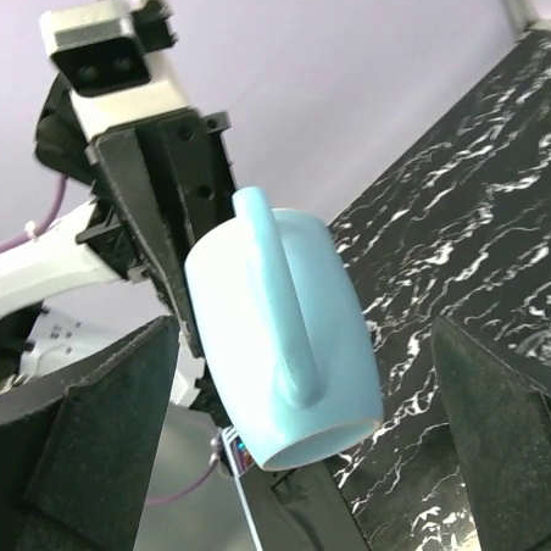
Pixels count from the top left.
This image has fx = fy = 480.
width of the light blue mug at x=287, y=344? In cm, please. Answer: Roughly 7.2 cm.
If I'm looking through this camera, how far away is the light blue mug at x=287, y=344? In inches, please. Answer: Its depth is about 6.9 in.
